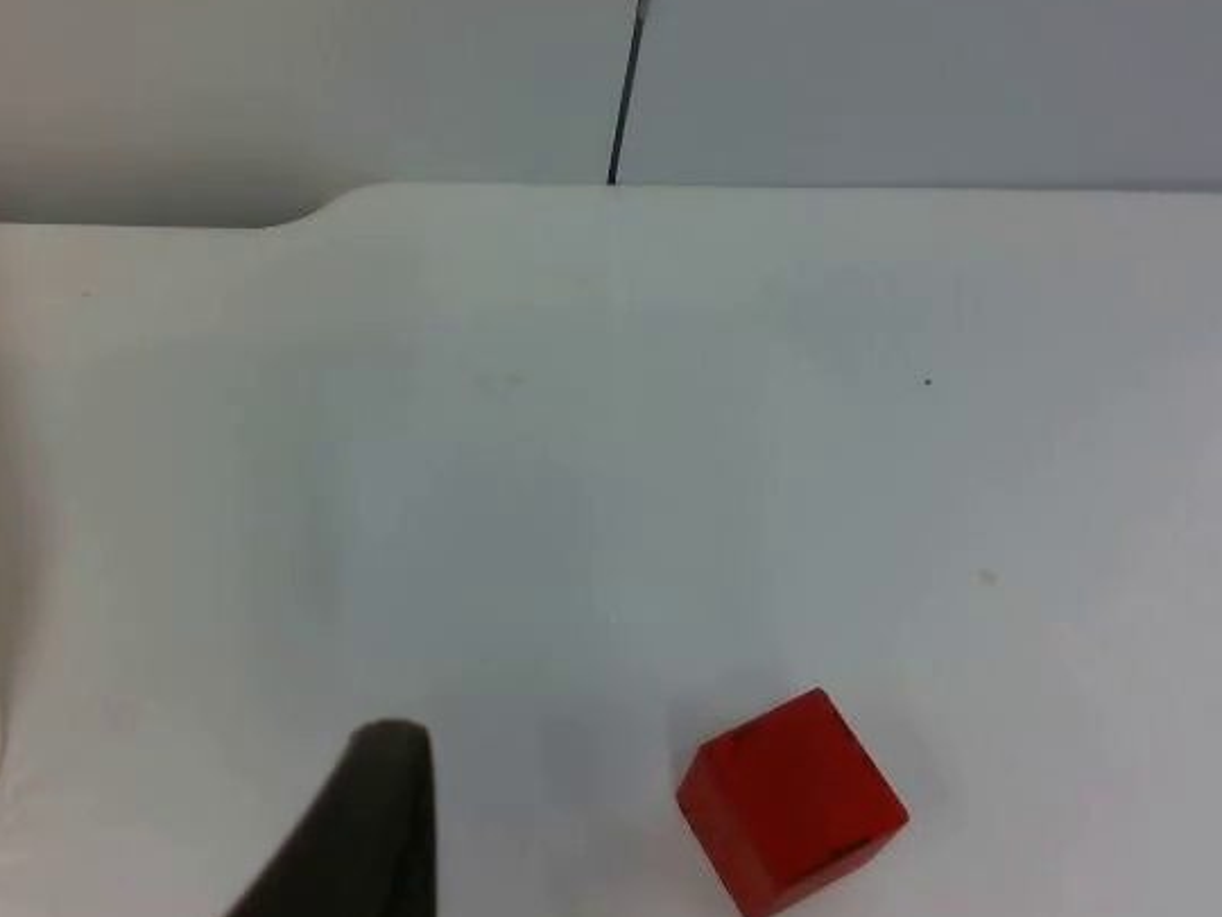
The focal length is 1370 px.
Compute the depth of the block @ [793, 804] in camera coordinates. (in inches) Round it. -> Depth: 17 inches.
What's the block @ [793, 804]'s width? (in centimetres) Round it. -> Just about 7 centimetres.
